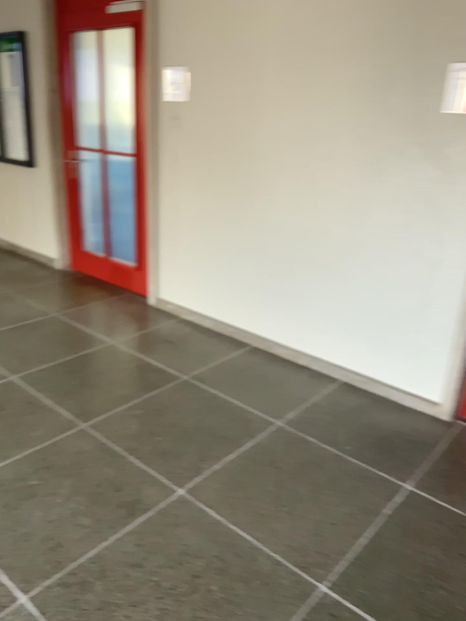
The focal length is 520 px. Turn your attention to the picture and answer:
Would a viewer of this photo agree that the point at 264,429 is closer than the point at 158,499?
No

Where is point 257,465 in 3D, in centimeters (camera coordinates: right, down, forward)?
(10, 69, 230)

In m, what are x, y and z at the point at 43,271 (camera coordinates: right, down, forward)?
(-1.75, -0.34, 4.80)

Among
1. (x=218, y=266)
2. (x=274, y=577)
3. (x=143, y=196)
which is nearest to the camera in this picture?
(x=274, y=577)

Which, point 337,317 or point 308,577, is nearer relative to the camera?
point 308,577

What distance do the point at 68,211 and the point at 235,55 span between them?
2.27m

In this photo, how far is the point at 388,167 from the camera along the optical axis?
8.70ft

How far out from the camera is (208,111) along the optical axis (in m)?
3.34

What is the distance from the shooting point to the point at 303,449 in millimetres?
2434

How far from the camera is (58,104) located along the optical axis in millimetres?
4402

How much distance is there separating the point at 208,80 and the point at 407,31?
4.22 feet

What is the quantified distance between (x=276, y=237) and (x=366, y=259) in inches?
24.0

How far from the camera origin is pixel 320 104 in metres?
2.81

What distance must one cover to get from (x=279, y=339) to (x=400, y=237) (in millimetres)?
1056

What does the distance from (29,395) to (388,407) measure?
6.26ft

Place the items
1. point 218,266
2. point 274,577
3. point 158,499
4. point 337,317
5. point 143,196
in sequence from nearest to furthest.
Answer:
point 274,577 → point 158,499 → point 337,317 → point 218,266 → point 143,196

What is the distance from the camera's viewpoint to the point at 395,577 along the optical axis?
1.78 meters

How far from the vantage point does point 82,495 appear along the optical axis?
208cm

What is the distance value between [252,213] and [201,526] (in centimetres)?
197

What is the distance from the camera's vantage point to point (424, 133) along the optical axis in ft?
8.17

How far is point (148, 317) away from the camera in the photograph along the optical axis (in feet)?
12.6

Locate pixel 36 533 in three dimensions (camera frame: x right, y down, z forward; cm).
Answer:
(-71, 81, 188)

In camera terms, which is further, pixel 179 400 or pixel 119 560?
pixel 179 400
